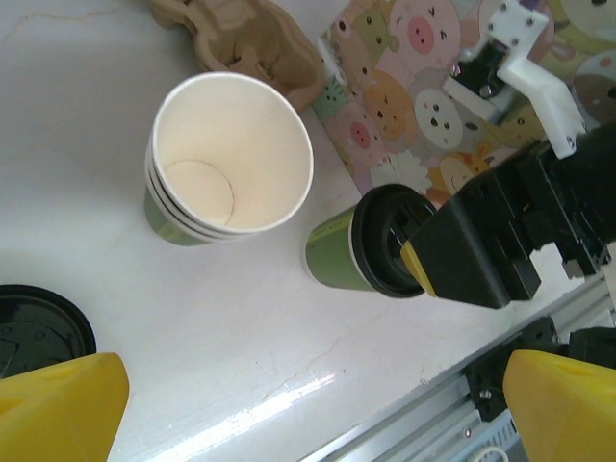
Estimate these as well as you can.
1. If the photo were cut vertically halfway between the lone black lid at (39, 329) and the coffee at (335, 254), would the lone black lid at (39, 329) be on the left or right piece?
Left.
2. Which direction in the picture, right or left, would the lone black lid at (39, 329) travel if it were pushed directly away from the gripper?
Left.
